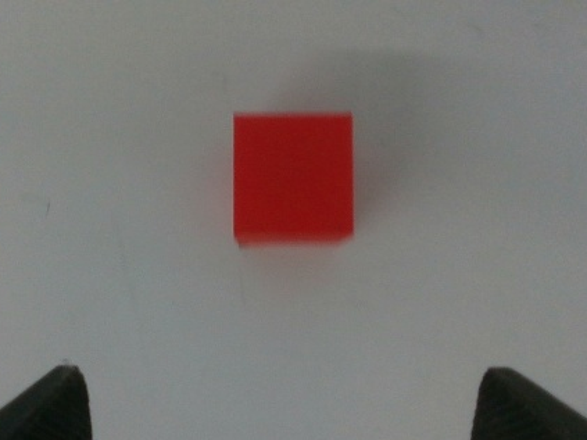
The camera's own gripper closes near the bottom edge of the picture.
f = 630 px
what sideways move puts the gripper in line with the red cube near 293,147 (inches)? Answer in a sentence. Seen from the wrist camera, the red cube near 293,147 is offset from the fingertips by 0.5 inches to the right.
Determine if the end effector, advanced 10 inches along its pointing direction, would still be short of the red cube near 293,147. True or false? False.
